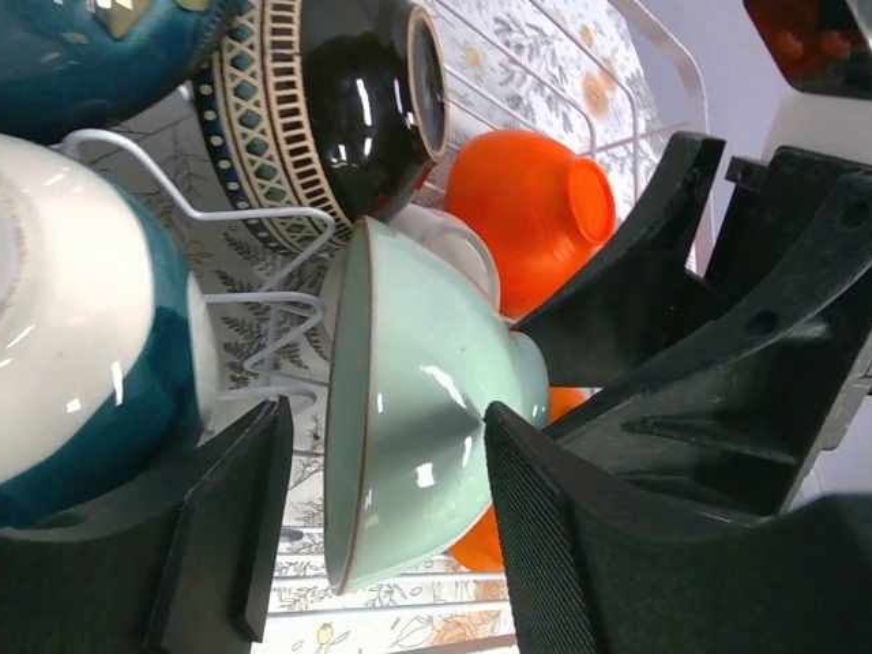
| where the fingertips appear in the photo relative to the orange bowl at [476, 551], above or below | Above |
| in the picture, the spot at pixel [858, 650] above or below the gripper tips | Below |
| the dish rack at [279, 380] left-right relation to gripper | Left |
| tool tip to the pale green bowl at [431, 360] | 17 millimetres |
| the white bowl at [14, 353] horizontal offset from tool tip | 64 millimetres to the left |
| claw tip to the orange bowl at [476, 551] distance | 161 millimetres |
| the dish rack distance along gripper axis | 77 millimetres |
